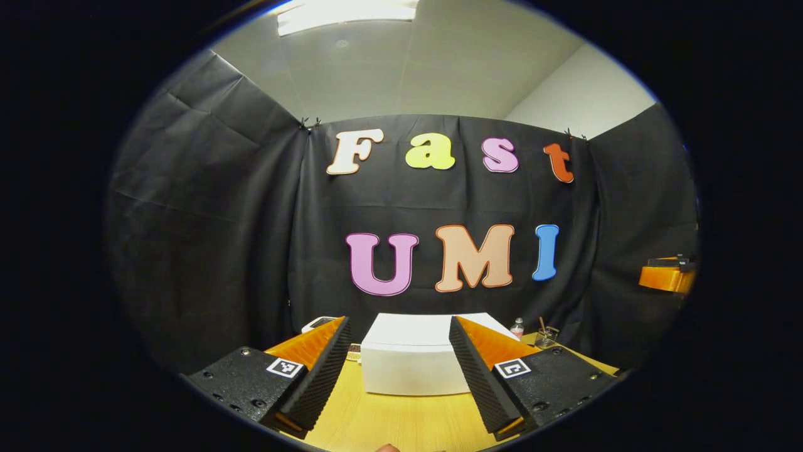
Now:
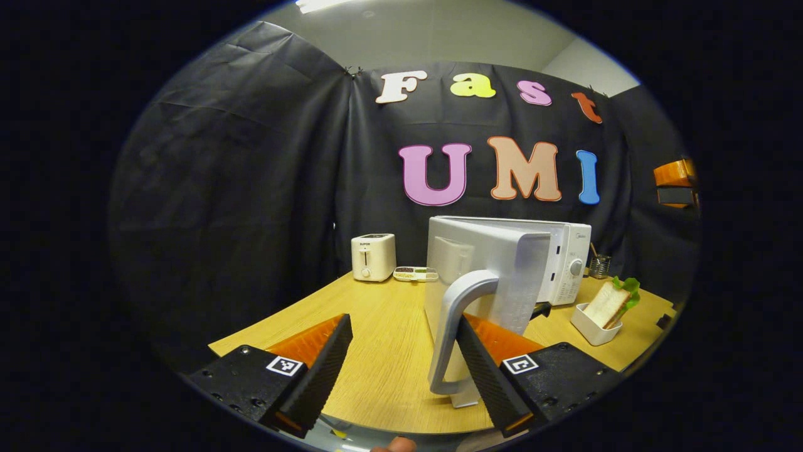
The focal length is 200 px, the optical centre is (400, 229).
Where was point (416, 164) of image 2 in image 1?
[363, 254]
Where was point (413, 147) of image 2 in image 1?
[359, 235]
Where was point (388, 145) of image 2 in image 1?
[337, 228]
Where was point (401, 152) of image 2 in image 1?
[348, 239]
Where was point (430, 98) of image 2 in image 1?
[383, 170]
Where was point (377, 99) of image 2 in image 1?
[328, 169]
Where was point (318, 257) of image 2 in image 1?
[274, 334]
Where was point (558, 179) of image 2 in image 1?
[510, 263]
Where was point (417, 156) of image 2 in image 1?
[364, 246]
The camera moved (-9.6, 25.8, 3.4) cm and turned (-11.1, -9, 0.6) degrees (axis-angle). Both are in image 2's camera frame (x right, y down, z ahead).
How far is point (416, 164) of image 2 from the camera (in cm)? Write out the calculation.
Same point in image 1: (363, 254)
Lens distortion: too large to triangulate
Depth by eye ≈ 81.1 cm
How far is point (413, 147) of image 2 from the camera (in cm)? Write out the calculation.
Same point in image 1: (359, 235)
Lens distortion: too large to triangulate
Depth by eye ≈ 80.9 cm
